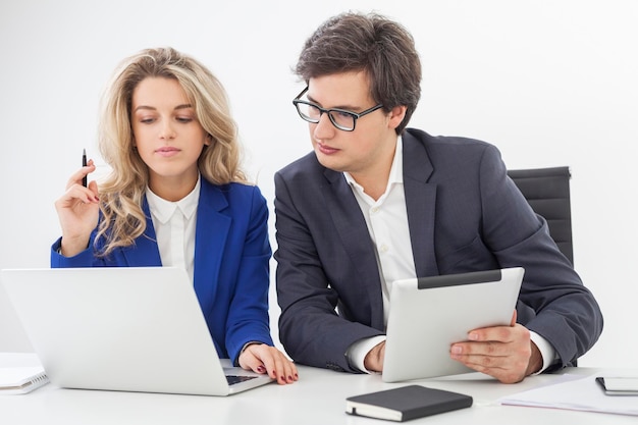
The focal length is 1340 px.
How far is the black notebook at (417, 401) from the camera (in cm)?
185.5
